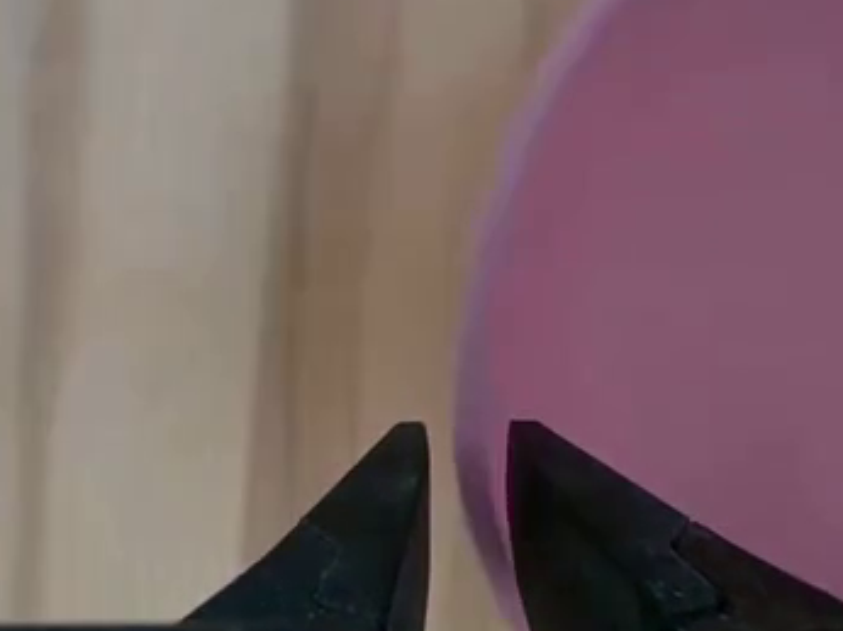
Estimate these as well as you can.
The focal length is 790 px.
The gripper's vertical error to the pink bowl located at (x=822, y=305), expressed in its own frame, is 7 mm up.
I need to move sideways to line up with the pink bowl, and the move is 70 mm right.
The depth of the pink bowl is 151 mm.
